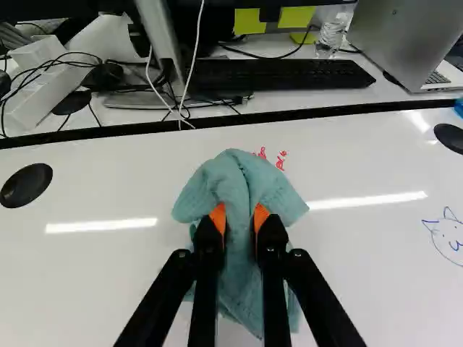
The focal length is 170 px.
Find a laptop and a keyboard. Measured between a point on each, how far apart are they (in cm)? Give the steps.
Laptop: pixel (412, 43), depth ≈ 37.2 cm
Keyboard: pixel (282, 74), depth ≈ 39.9 cm
Offset in the image plane ≈ 30.1 cm
Depth offset = 39.9 - 37.2 = 2.7 cm
Total distance = √(offset in the image plane² + depth offset²) = √(30.1² + 2.7²) = 30.2 cm
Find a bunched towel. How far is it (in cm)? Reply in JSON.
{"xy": [235, 174], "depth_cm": 14.3}
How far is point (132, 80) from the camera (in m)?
0.423
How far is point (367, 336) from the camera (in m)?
0.187
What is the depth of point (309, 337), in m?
0.187
